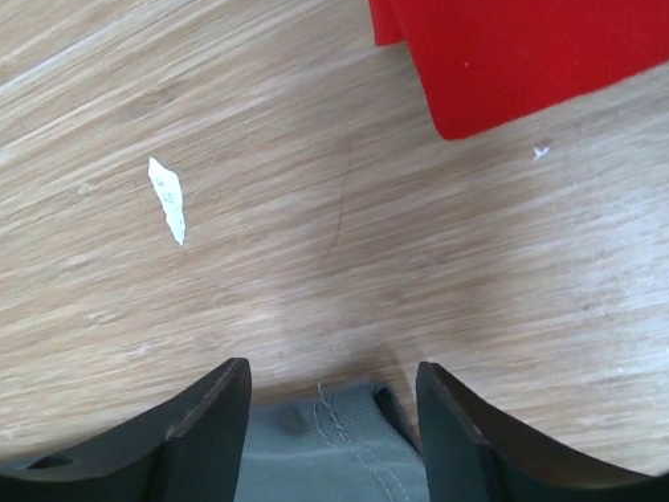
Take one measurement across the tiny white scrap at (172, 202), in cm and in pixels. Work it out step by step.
Actual size ≈ 2.5 cm
Endpoints: (158, 162), (185, 235)
Size in the image = √((185 − 158)² + (235 − 162)²) = 78 px
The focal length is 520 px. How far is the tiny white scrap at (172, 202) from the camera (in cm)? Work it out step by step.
Distance = focal length × actual size / size in the image = 520 × 2.5 / 78 = 16.7 cm
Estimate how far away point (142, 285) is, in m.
0.189
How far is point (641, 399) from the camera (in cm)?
15.2
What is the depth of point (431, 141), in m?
0.145
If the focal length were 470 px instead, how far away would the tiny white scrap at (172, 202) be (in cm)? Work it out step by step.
Distance = focal length × actual size / size in the image = 470 × 2.5 / 78 = 15.1 cm
